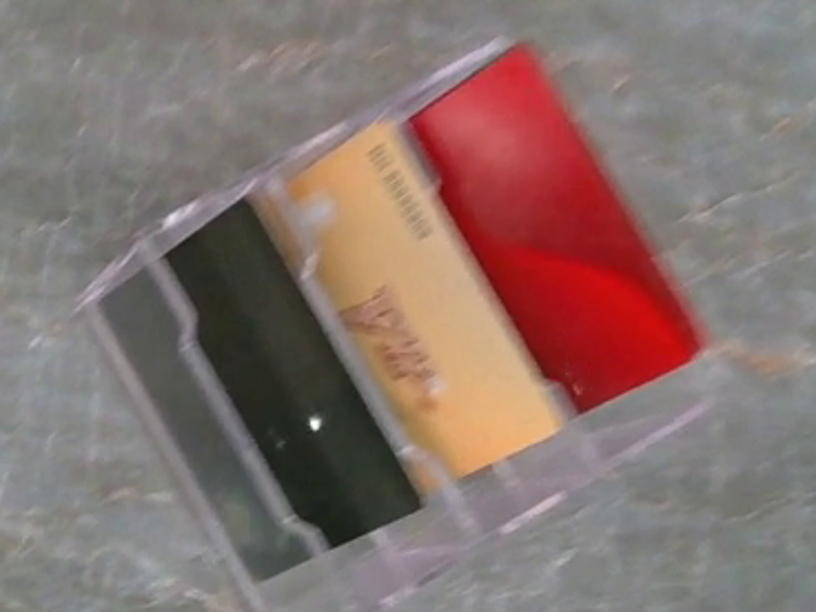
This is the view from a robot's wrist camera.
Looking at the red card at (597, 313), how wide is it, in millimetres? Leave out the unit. 36
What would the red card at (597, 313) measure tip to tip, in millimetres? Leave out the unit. 85
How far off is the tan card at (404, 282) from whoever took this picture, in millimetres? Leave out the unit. 213
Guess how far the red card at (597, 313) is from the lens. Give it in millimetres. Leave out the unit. 211
